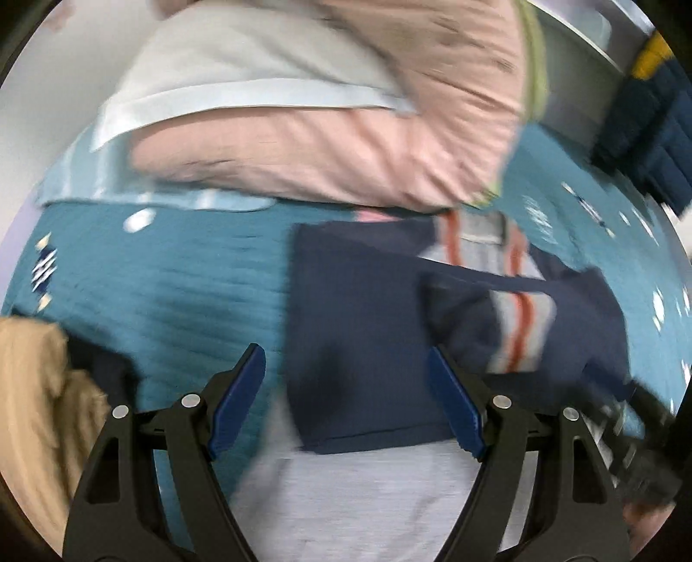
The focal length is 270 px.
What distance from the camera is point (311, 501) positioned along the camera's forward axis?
15.2cm

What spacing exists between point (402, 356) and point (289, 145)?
0.221m

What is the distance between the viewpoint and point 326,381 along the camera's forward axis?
19.7 centimetres

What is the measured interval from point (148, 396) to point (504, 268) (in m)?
0.403

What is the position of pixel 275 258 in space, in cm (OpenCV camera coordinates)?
(-7.0, -2.3, 26.0)

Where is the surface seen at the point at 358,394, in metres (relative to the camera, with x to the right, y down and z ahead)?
(0.010, 0.089, 0.197)

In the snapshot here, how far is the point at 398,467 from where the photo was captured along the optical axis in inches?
6.78

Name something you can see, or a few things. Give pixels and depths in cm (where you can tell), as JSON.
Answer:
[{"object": "tan garment", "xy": [39, 398]}, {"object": "teal bedspread", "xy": [173, 294], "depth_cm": 22.8}]

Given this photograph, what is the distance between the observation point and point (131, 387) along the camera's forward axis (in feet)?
0.559

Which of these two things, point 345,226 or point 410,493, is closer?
point 410,493

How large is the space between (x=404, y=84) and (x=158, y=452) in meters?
0.414

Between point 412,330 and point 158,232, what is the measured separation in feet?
1.005

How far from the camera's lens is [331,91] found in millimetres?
210

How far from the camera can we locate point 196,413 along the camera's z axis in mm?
64

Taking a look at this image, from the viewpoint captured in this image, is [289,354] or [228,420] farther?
[289,354]

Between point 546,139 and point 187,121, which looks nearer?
point 187,121

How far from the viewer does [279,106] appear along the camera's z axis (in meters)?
0.210

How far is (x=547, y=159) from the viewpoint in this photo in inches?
18.80
